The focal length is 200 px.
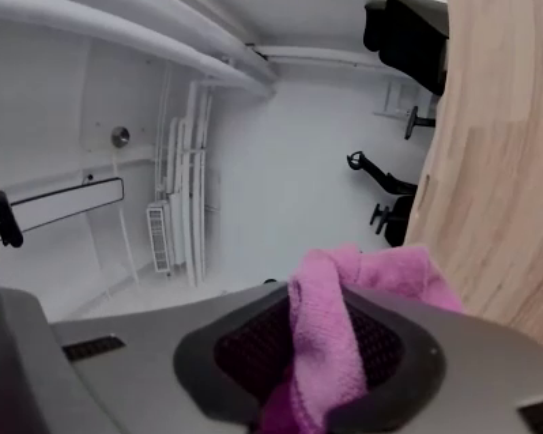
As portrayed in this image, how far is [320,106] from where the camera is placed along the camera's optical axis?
1.839 meters

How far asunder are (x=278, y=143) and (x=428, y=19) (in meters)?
1.774

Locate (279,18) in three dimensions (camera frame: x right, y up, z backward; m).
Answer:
(-0.012, 1.447, -1.114)

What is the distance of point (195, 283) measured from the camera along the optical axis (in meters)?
2.923

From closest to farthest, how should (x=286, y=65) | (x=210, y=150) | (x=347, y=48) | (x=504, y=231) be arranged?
(x=504, y=231) < (x=347, y=48) < (x=286, y=65) < (x=210, y=150)

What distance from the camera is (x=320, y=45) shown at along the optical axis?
1363 mm

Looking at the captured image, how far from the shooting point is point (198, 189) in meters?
2.481

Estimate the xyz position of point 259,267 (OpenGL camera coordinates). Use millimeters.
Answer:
(-173, -684, -2851)

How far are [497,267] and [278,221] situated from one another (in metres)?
2.349

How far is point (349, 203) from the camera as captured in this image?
2.050 metres

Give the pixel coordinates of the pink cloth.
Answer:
[331, 343]

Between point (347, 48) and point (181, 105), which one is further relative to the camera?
point (181, 105)

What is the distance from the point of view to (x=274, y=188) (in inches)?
93.51

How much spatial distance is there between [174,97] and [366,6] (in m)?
2.184

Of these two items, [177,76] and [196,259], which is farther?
[196,259]

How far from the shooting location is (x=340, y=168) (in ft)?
6.449

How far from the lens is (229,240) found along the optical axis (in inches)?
115.53

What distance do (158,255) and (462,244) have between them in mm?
2752
